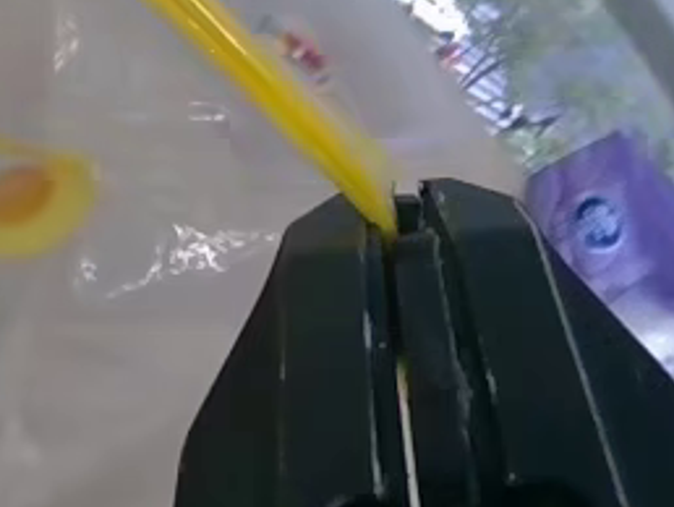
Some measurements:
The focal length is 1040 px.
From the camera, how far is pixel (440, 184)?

89 mm.

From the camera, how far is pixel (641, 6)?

617 mm.

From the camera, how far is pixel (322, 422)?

68 mm.

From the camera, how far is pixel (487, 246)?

79 mm.

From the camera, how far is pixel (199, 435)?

70 mm.

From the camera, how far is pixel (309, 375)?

71 mm.

